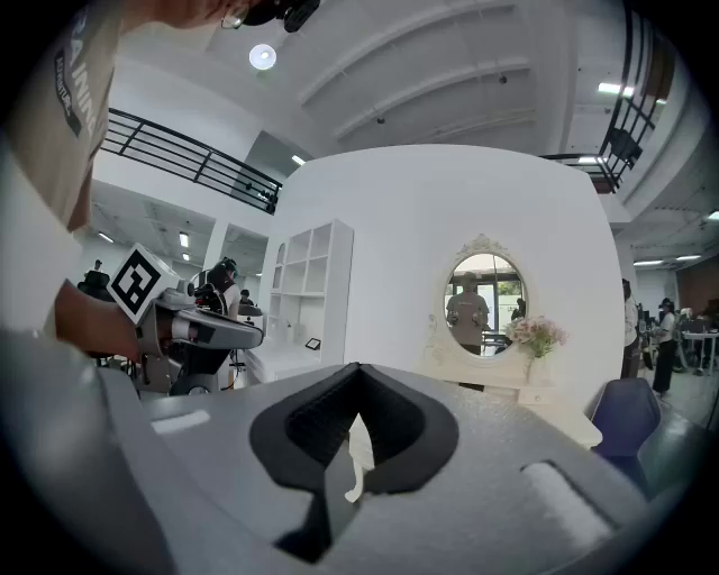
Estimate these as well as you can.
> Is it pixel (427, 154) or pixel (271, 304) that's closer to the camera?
pixel (427, 154)
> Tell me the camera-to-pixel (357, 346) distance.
1.25 metres
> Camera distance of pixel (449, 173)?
0.99 metres
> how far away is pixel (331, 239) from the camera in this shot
1.29 metres
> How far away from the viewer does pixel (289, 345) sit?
1.49 metres
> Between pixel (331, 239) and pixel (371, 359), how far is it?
0.95 metres
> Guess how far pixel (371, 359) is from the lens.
1.16 metres
